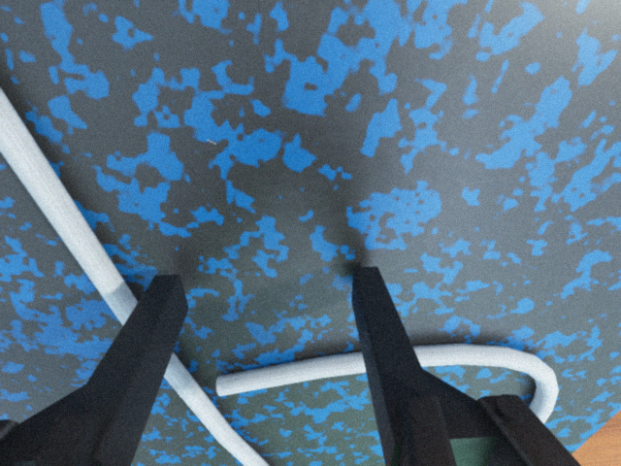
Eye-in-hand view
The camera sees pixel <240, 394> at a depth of 13.5 centimeters.
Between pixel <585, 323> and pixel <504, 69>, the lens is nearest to pixel <504, 69>.
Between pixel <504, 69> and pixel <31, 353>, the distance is 16.4 centimeters.
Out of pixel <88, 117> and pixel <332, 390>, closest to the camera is pixel <88, 117>.
